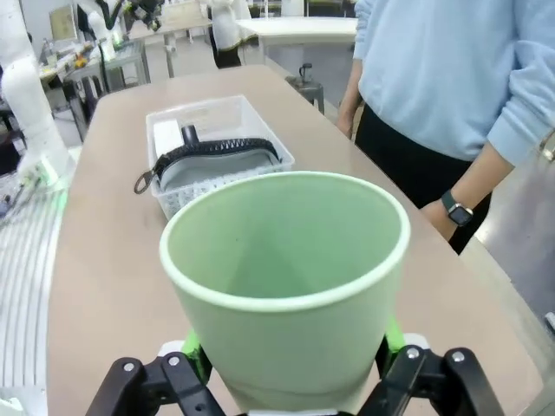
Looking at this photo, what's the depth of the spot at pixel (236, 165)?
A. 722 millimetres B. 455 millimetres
B
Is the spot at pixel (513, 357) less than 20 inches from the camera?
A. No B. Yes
B
